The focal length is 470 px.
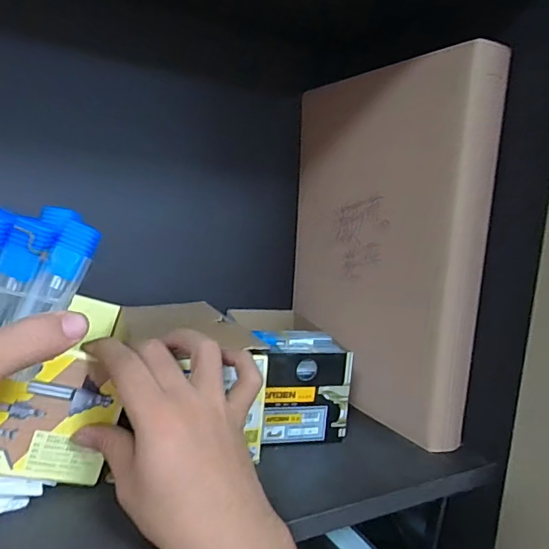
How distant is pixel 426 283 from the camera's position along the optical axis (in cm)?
45.4

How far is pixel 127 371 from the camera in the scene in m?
0.315

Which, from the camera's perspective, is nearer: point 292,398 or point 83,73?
point 292,398

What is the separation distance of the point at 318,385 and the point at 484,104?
302mm

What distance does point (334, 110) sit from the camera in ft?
1.877

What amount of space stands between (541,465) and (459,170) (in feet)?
0.876

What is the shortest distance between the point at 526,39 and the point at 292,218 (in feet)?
1.110

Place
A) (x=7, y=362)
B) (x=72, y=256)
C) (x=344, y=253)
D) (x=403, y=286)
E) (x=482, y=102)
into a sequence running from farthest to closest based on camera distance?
(x=344, y=253) > (x=403, y=286) > (x=482, y=102) > (x=72, y=256) > (x=7, y=362)

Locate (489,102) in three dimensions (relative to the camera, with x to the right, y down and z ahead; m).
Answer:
(0.196, -0.157, 0.429)

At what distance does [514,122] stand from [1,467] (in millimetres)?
507

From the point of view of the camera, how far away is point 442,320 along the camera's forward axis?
0.454 metres

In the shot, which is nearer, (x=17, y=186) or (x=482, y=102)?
(x=482, y=102)

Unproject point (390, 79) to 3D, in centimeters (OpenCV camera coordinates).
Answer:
(12.1, -20.3, 48.9)

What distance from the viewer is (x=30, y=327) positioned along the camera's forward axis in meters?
0.241

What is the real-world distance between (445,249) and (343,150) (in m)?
0.190

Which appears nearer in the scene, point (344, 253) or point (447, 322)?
point (447, 322)

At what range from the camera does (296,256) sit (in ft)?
2.162

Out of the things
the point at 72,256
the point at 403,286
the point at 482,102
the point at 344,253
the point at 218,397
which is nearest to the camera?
the point at 72,256

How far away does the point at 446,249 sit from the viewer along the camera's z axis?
0.440 metres

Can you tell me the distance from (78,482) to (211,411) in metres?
0.128

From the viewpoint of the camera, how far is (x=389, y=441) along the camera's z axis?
486 mm

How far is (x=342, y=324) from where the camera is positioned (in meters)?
0.575

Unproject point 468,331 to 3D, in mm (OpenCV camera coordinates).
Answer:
(192, 57, 467)
